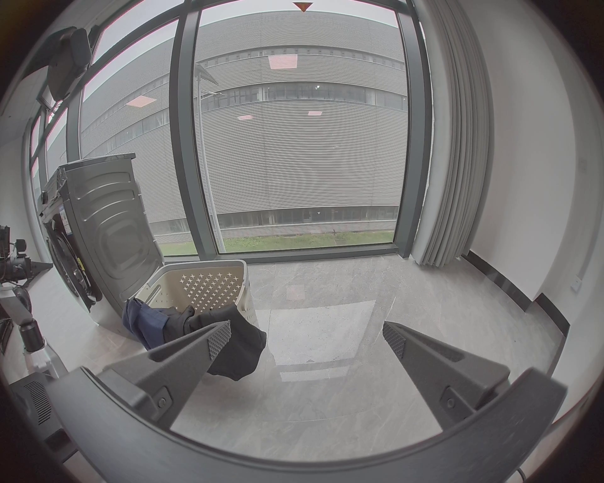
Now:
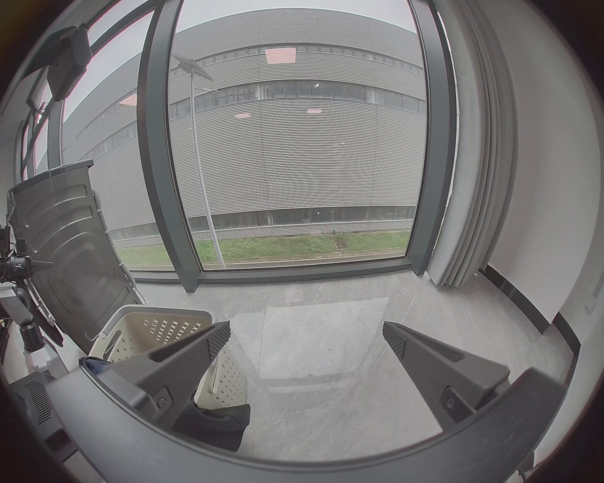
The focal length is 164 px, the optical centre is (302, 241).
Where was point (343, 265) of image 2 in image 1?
[338, 248]
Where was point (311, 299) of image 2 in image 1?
[311, 273]
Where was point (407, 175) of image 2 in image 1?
[391, 172]
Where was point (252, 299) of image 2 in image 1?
[262, 275]
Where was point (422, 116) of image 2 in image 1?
[403, 122]
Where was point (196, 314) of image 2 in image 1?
[228, 267]
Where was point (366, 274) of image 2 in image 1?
[358, 256]
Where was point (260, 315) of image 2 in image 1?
[269, 286]
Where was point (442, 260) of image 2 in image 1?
[422, 243]
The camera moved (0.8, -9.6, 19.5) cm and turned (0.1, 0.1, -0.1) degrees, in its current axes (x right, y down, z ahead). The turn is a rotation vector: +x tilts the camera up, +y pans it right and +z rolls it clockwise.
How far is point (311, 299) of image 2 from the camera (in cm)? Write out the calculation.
Match in image 1: (311, 273)
Lens distortion: small
With the camera's turn undone = (311, 273) rotated by (-0.1, -0.1, 0.1) degrees = (311, 273)
Parallax in y = 273 − 299 = -26 px
Pixels from centre = 273 − 241 = 32 px
Depth = (focal length × move down − pixels from centre × move ahead) / parallax = (164 × (-9.6) − 32 × 19.5) / (-26) = (-1574.4 − 624) / (-26) = -2198.4 / (-26) = 84.6 cm
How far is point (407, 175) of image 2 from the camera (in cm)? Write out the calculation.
Match in image 1: (391, 172)
Lens distortion: too large to triangulate
Estimated depth ≈ 81.6 cm
